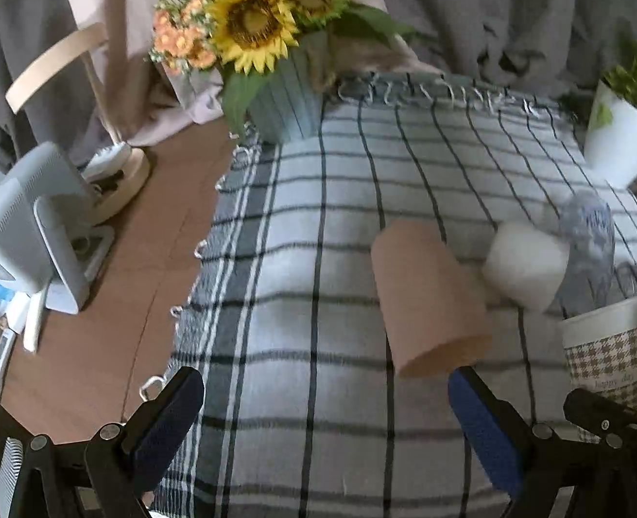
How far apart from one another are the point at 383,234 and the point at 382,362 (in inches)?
3.85

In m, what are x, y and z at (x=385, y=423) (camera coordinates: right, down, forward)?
(0.048, 0.116, 0.186)

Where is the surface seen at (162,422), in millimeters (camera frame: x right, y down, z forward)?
(-47, 48, 71)

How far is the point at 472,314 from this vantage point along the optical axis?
15.7 centimetres

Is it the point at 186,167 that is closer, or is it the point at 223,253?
the point at 223,253

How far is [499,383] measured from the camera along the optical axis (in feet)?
0.612

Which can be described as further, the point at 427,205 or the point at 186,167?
the point at 186,167

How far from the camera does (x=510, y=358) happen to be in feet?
0.643

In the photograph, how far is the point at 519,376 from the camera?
186 millimetres

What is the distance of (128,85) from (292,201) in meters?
0.462

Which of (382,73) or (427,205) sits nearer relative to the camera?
(427,205)

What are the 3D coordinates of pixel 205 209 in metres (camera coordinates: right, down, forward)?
(-0.142, -0.064, 0.355)

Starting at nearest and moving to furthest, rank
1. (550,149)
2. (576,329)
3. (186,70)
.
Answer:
(576,329) → (186,70) → (550,149)

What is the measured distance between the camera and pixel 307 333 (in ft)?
0.772

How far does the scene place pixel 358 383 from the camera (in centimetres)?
20.6

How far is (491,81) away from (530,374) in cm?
48.9

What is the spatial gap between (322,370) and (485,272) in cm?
15.4

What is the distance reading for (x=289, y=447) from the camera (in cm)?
18.4

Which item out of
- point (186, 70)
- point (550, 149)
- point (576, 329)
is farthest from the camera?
point (550, 149)

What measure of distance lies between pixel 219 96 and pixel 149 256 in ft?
1.222

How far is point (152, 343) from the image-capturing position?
0.253 meters

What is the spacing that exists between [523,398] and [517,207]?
21.4cm

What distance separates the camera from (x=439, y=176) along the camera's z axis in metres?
0.329
